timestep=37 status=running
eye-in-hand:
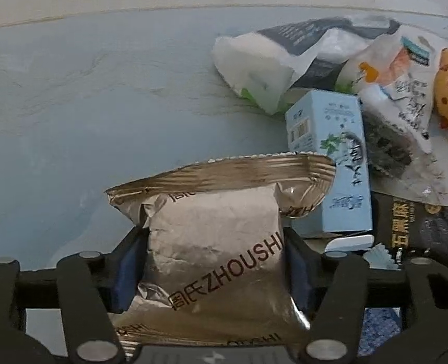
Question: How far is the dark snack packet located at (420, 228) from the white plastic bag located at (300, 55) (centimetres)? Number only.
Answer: 11.0

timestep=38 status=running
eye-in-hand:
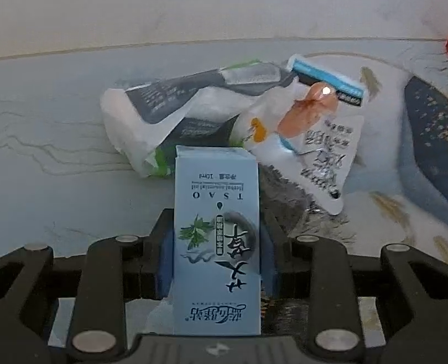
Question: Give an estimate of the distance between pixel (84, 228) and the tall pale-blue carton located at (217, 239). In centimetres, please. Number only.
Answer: 12.2

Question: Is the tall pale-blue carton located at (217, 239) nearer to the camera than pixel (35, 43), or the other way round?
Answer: tall pale-blue carton located at (217, 239)

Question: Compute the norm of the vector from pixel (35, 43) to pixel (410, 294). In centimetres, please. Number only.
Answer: 32.3

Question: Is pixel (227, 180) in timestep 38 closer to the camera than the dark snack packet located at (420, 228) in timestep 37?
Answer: Yes.

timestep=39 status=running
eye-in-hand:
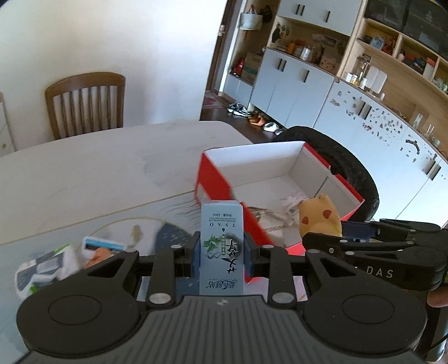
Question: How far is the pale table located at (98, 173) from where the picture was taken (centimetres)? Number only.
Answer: 39.7

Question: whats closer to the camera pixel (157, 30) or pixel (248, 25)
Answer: pixel (157, 30)

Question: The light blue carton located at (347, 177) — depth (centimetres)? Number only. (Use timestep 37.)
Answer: 18.1

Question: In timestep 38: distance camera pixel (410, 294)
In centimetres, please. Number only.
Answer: 7.5

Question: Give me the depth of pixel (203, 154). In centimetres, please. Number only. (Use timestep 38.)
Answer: 14.0

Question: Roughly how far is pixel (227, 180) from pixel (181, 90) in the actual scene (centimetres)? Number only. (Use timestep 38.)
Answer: 8.7

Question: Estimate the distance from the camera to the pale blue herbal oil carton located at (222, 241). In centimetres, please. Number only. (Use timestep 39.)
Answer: 13.0

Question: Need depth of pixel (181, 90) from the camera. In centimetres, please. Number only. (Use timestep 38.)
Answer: 20.9

